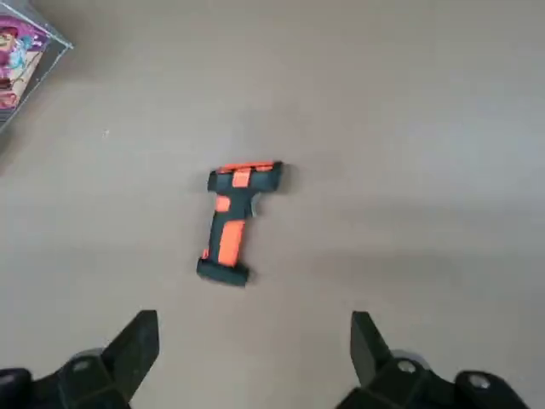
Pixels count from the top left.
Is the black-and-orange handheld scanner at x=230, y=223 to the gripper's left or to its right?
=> left
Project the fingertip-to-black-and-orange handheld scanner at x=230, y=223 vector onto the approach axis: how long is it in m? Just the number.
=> 0.343
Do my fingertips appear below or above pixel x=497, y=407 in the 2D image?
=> above
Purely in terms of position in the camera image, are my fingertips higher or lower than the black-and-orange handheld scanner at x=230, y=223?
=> lower
